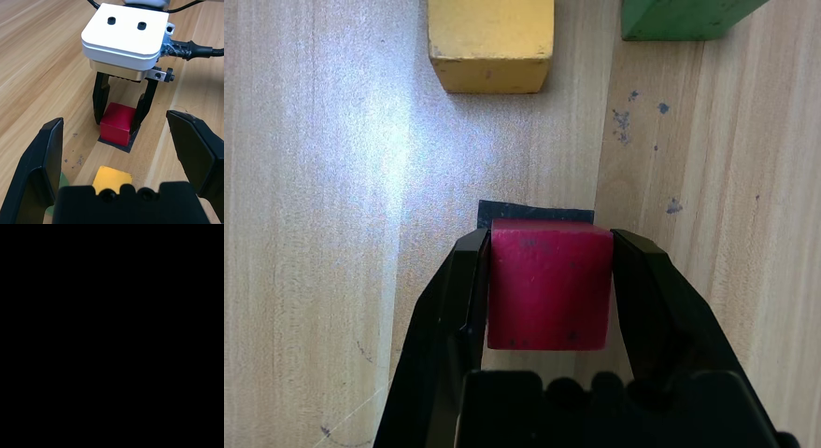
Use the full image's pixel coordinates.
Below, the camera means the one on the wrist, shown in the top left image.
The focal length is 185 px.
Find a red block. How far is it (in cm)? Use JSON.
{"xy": [118, 122], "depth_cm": 25.3}
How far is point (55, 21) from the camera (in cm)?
51.6
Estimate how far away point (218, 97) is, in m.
0.319
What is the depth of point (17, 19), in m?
0.534
